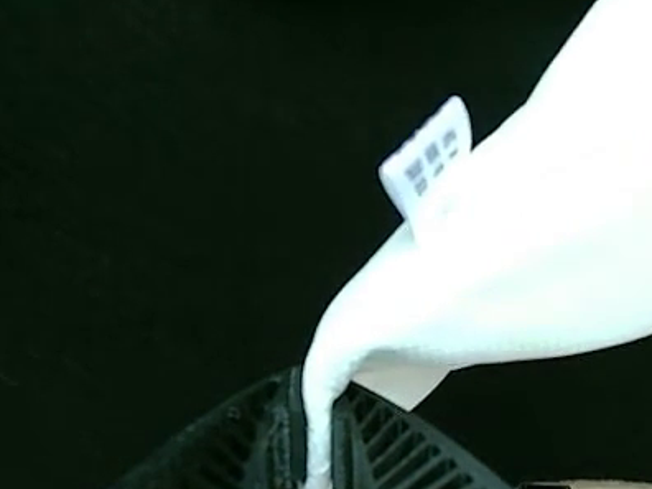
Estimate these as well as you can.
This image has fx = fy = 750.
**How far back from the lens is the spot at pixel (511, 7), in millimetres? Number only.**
164

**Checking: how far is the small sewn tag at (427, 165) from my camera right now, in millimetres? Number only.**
132

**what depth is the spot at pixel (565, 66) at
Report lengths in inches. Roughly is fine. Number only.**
5

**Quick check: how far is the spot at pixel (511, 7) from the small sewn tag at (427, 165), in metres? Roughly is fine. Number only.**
0.05

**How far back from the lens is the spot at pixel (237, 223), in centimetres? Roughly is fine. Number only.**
19

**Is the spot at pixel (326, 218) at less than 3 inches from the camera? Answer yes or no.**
No

